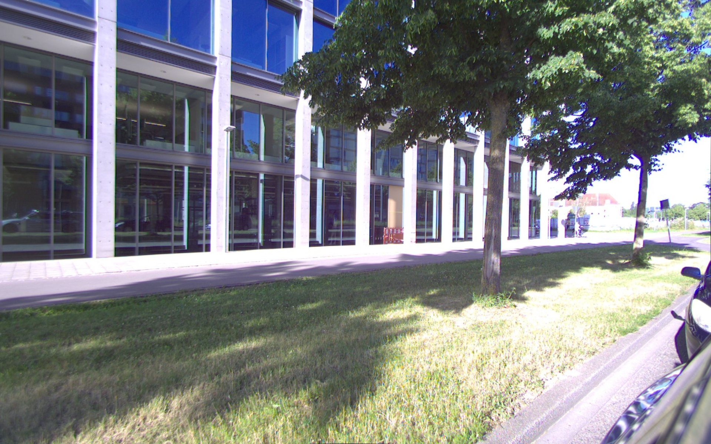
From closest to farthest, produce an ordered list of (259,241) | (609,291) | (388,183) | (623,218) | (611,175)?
1. (609,291)
2. (611,175)
3. (259,241)
4. (388,183)
5. (623,218)

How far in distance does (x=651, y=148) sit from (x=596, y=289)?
805 cm

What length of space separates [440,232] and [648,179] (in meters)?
16.4

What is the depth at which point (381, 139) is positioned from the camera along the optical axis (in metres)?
8.78

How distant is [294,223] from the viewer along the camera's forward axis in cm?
1657

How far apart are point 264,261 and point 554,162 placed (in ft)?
38.1

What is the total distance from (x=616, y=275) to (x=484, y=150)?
1790 cm

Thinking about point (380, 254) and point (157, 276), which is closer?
point (157, 276)

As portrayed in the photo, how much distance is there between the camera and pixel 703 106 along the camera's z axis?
11.3m

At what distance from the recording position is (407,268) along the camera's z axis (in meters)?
10.8

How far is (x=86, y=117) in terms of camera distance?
14.1m

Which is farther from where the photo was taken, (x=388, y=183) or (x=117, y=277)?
(x=388, y=183)

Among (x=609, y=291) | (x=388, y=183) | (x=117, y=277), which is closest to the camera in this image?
(x=609, y=291)

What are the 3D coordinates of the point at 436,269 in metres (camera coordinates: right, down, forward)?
(2.42, 1.41, 10.34)

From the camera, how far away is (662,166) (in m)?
12.7

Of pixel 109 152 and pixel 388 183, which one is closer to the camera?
pixel 109 152

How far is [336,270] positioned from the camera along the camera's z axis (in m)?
10.2

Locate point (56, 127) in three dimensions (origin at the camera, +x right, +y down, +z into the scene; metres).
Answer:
(-9.93, -2.96, 12.42)

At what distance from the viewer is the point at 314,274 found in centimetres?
964

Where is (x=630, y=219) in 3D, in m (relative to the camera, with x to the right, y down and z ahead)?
(41.41, 0.24, 54.33)

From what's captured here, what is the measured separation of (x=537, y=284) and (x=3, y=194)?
15.6 m

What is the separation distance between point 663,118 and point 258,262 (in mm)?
14007

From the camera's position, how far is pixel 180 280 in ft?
27.1
